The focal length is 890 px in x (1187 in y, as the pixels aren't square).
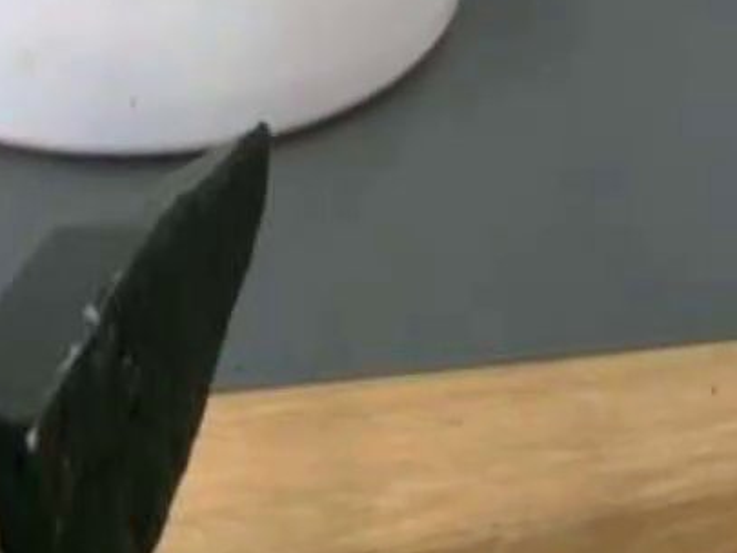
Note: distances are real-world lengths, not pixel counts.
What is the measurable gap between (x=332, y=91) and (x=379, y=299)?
0.053m

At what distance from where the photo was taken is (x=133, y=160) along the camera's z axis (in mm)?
227

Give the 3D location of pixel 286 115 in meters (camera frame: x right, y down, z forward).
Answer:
(-0.020, -0.031, 0.230)

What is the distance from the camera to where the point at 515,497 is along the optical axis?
169mm

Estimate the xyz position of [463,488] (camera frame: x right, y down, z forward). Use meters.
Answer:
(0.018, 0.030, 0.170)

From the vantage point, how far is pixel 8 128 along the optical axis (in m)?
0.221

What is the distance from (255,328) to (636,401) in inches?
3.19

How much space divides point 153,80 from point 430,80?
79 mm

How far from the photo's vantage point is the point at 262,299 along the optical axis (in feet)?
0.654

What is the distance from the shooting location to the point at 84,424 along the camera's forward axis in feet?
0.295

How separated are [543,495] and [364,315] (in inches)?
1.99

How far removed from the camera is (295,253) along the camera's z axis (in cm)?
20.8

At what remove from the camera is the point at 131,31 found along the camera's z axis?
0.204 metres

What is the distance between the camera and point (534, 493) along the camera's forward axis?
0.170 m

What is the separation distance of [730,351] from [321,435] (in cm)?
9.3

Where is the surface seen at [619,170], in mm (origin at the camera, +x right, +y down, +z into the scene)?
(69, -22, 234)

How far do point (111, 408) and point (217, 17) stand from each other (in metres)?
0.124

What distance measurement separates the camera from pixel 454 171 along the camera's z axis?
23.0cm
